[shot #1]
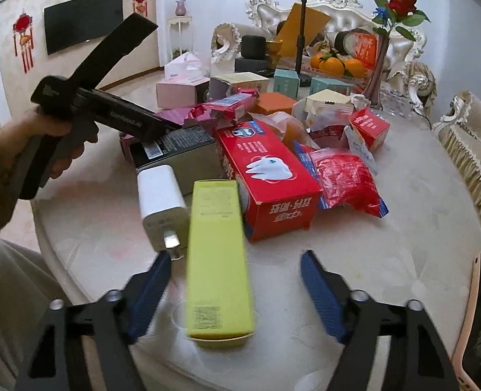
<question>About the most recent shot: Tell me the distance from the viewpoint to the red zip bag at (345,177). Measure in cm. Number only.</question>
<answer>14.5</answer>
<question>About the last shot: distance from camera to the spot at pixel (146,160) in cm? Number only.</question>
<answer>13.8</answer>
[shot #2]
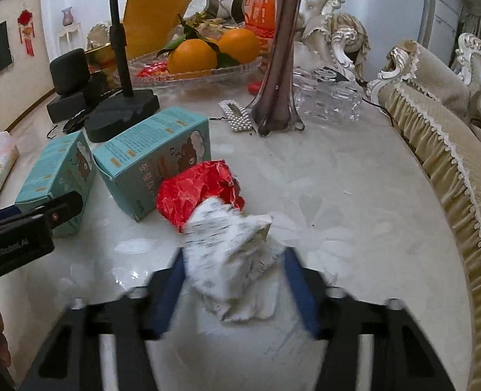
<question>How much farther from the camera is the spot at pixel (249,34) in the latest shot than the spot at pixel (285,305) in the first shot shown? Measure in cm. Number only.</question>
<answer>16.6</answer>
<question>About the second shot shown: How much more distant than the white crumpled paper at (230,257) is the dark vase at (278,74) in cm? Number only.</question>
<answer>10.6</answer>
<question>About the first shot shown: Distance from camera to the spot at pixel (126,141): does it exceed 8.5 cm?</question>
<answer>yes</answer>
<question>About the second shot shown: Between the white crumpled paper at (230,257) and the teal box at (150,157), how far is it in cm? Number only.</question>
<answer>8.7</answer>
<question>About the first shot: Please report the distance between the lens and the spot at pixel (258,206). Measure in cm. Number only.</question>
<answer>12.0</answer>
